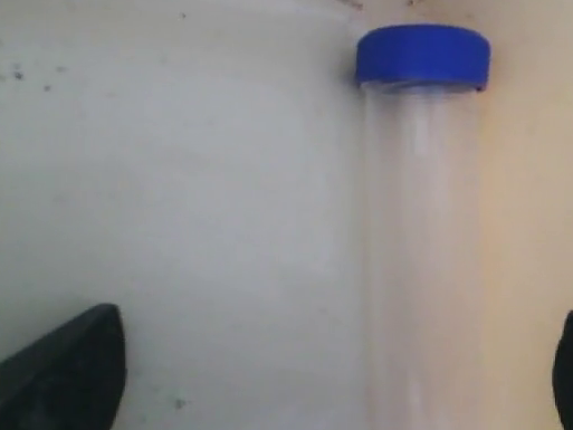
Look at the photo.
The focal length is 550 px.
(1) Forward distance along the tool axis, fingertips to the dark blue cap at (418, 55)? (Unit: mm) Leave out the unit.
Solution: 19
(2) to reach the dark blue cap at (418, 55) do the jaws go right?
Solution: Yes.
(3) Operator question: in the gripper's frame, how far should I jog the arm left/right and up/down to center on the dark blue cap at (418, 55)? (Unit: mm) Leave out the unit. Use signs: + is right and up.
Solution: (16, 60)
